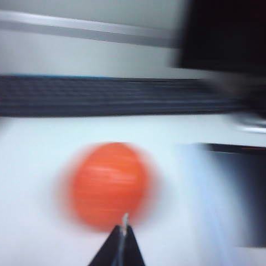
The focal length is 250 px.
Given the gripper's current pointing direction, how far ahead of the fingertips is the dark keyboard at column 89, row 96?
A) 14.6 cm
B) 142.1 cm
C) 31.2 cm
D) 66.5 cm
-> C
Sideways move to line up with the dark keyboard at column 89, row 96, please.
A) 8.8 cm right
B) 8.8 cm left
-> B
